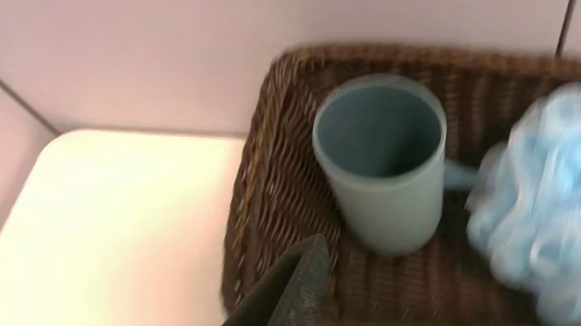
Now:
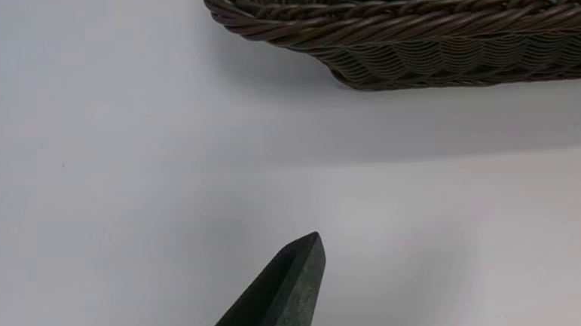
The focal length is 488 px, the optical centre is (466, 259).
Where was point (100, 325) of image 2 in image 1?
out of view
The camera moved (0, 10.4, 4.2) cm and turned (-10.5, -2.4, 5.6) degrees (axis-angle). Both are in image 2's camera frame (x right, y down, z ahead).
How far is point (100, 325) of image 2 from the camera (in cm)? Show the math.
In image 1: out of view, so can't triangulate
Depth ≈ 27.8 cm
